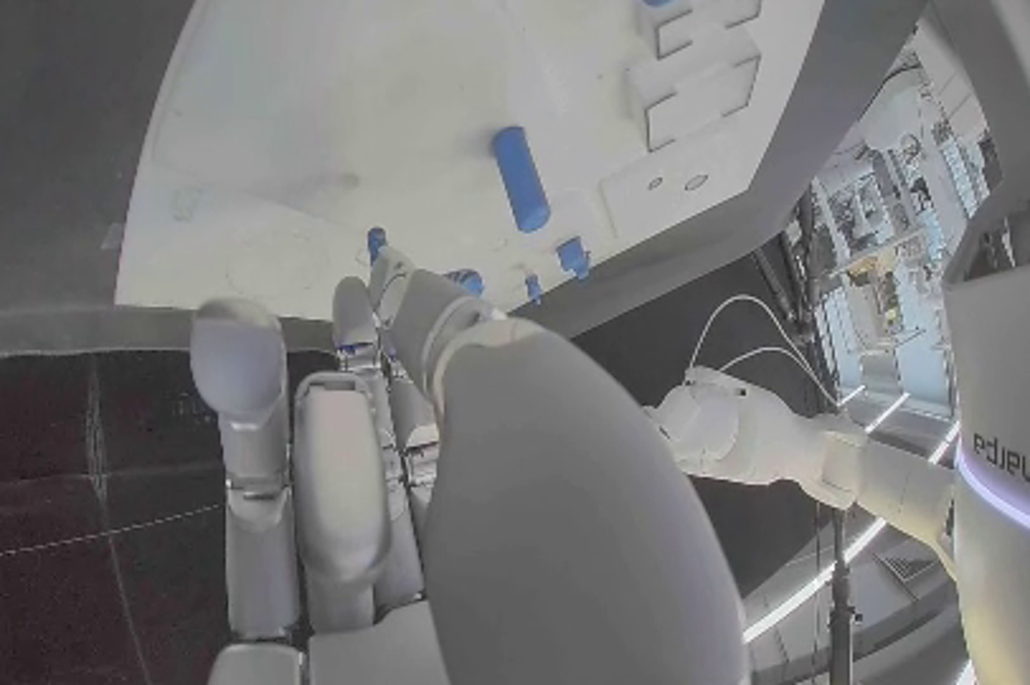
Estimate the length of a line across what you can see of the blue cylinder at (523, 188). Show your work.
Physical size ≈ 4.3 cm
Edges: (505, 131), (537, 230)
Size in the image = √((537 - 505)² + (230 - 131)²) = 104 px
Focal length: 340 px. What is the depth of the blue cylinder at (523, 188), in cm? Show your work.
Depth = focal length · physical size / size in the image = 340 · 4.3 / 104 = 14.1 cm
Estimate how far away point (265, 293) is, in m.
0.208
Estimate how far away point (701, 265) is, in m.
0.583
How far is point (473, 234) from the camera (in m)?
0.241
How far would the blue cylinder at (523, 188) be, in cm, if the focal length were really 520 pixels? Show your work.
Depth = focal length · physical size / size in the image = 520 · 4.3 / 104 = 21.5 cm
